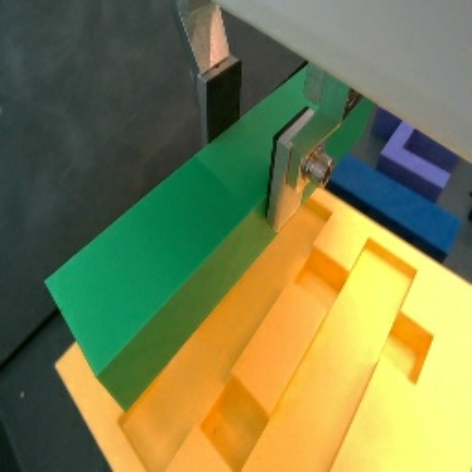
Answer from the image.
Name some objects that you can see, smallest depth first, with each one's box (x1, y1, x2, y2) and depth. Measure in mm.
1. blue rectangular block: [326, 155, 459, 262], 266 mm
2. purple plastic block: [378, 122, 450, 201], 315 mm
3. purple plastic block: [406, 129, 459, 171], 350 mm
4. purple plastic block: [371, 107, 402, 140], 370 mm

